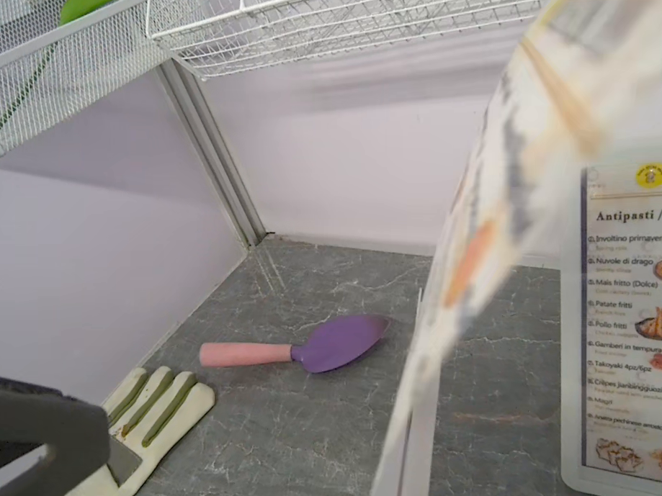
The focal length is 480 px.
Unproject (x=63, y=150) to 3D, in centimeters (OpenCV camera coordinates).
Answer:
(-31.4, -10.4, 58.8)

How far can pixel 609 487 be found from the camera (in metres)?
0.307

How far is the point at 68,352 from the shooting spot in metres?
0.586

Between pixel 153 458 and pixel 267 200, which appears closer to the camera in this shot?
pixel 153 458

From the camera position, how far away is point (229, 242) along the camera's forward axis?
0.778 metres

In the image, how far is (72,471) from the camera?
124 mm

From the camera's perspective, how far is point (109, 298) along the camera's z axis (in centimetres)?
62.7

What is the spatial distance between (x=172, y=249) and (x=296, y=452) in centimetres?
37.7

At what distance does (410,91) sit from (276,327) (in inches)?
11.39

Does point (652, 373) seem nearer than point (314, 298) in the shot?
Yes

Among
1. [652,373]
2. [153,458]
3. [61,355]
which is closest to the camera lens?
[652,373]

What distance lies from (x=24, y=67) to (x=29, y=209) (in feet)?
0.637

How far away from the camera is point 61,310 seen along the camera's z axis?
58.2cm

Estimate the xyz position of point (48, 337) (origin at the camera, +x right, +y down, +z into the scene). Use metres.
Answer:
(-0.331, 0.100, 0.569)

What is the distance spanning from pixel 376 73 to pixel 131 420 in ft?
1.447

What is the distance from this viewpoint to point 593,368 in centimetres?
28.8

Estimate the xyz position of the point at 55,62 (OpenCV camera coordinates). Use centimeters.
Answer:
(-23.6, -14.6, 43.7)

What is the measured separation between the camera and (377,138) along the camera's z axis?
1.900 feet

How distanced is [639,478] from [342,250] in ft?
1.415

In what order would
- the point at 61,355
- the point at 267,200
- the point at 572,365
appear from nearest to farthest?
the point at 572,365
the point at 61,355
the point at 267,200

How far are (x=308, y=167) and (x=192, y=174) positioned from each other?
0.604 ft

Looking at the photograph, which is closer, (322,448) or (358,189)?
(322,448)

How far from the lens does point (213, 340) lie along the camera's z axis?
23.61 inches
